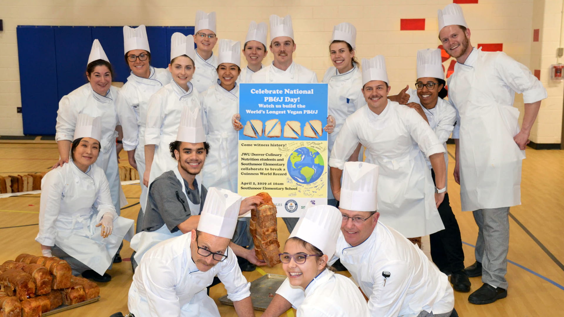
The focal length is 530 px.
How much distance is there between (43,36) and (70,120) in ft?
22.5

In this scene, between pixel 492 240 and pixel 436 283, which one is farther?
pixel 492 240

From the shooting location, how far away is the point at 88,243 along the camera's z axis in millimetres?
4078

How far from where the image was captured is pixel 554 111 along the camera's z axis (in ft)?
31.3

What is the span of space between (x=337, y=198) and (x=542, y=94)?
1.61 metres

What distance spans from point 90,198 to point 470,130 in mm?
2911

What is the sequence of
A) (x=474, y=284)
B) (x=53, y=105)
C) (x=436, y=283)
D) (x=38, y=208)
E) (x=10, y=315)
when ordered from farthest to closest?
(x=53, y=105) > (x=38, y=208) > (x=474, y=284) > (x=10, y=315) > (x=436, y=283)

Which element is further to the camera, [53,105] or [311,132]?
[53,105]

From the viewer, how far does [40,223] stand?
12.9ft

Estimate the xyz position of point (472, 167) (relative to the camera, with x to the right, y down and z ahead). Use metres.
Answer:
(1.37, 0.06, 3.84)

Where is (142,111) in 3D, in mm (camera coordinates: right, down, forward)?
(-1225, -407, 4664)

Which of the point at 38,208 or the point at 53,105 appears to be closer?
the point at 38,208

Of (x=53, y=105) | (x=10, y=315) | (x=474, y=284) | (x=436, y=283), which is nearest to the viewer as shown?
(x=436, y=283)

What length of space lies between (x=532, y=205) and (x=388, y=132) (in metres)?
3.31

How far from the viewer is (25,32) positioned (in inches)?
414

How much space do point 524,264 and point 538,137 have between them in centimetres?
614

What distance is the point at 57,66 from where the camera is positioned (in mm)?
10555

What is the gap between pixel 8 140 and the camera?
1091 cm

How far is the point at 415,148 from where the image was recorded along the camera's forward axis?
3.82 metres

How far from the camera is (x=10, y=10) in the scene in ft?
34.6

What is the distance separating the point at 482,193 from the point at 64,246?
310 centimetres

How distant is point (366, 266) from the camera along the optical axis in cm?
261

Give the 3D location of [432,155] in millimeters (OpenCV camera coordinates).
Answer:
(1031, -21, 3658)
